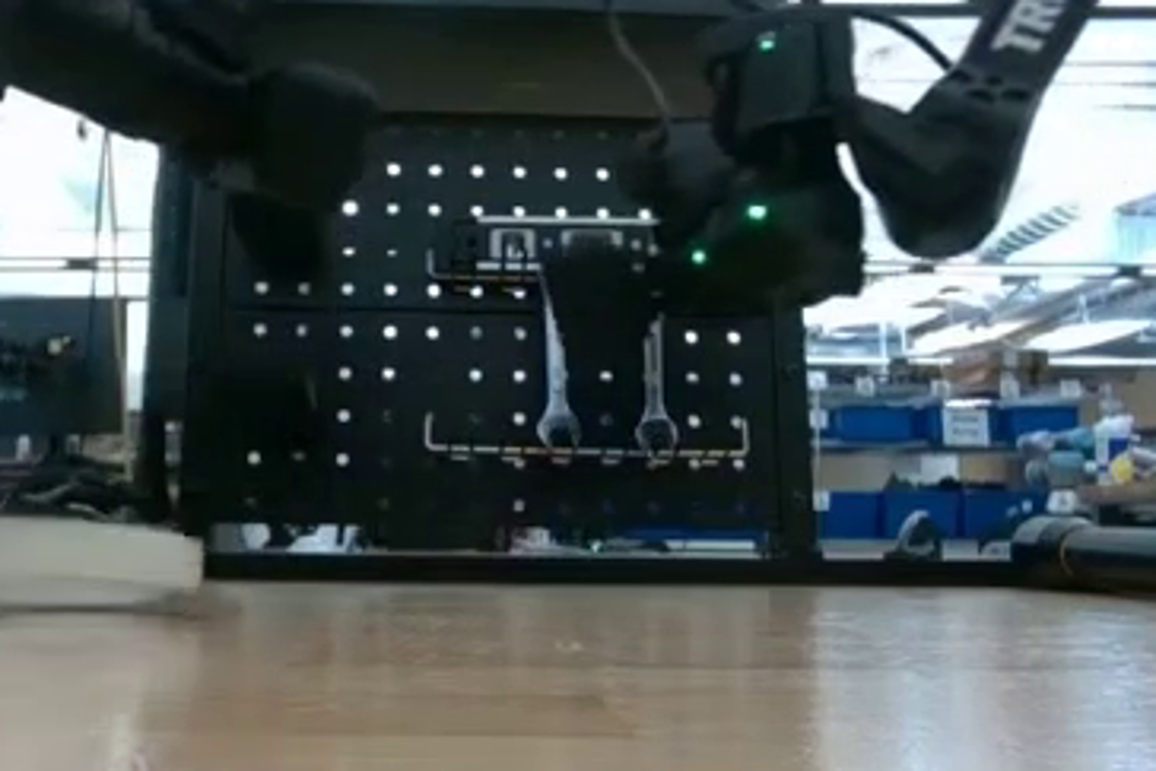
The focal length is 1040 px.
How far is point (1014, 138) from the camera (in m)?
0.460
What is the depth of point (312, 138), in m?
0.440
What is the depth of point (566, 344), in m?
0.595
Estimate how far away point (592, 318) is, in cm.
58.5
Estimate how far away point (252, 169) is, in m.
0.460
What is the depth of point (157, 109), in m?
0.453
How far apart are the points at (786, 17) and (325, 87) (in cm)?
24.2
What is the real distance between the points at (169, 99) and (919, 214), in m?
0.344
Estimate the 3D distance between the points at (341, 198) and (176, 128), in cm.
8.2
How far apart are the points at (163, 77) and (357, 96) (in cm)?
8.4
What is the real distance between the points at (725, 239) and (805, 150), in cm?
5.7
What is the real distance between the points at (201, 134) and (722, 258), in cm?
27.2
